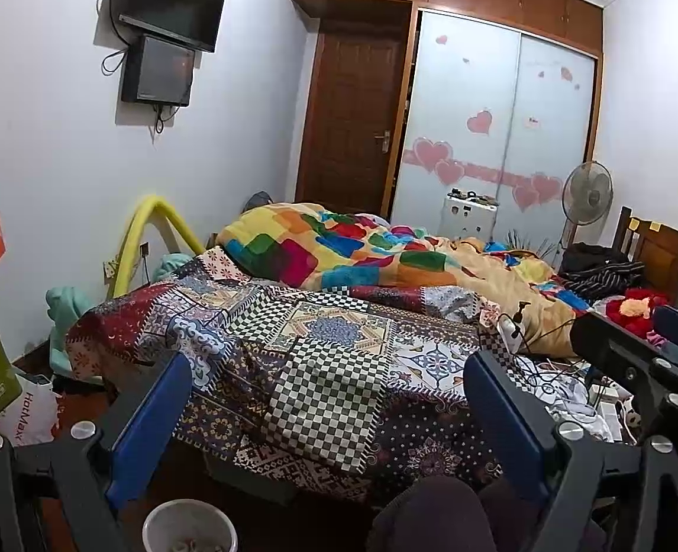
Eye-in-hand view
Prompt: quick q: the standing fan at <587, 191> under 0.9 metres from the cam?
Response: nope

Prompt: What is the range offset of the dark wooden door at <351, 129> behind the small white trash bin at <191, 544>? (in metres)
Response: around 2.49 metres

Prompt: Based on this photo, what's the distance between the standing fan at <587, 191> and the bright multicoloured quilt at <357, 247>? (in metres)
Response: around 1.64 metres

